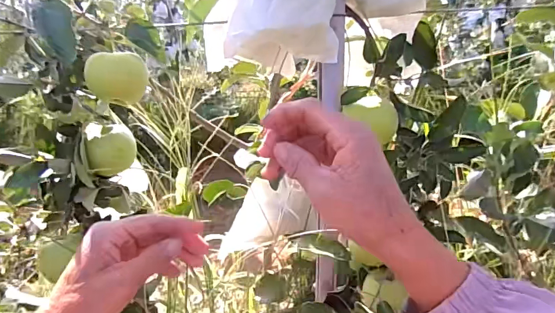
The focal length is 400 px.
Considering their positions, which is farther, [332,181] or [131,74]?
[131,74]

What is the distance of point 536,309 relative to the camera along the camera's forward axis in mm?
250

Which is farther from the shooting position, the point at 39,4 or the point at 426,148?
the point at 426,148

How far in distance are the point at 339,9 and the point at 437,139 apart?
173 mm

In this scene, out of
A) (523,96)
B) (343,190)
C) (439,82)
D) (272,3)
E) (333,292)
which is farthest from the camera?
(523,96)

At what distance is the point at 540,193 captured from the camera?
51.8cm

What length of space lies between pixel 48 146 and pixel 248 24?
0.813 feet

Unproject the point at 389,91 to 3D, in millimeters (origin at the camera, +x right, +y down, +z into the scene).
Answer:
(128, -74, 462)

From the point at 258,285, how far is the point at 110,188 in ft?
1.071

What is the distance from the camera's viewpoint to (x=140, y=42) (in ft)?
1.461

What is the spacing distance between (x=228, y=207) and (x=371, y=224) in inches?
18.74

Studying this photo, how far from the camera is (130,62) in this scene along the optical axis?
17.44 inches

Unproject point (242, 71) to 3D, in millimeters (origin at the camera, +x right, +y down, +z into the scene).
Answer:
(-52, -129, 613)

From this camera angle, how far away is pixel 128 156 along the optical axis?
1.617ft

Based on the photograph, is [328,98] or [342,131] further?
[328,98]

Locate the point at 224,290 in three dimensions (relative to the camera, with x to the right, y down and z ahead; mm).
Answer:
(-91, 230, 694)

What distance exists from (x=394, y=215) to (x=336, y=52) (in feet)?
0.763

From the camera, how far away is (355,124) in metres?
0.276

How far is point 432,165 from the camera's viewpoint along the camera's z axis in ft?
1.461

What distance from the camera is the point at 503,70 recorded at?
1.823 feet

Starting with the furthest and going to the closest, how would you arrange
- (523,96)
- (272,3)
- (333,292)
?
(523,96)
(333,292)
(272,3)

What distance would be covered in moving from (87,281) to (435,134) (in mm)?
357

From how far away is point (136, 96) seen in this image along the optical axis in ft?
1.518
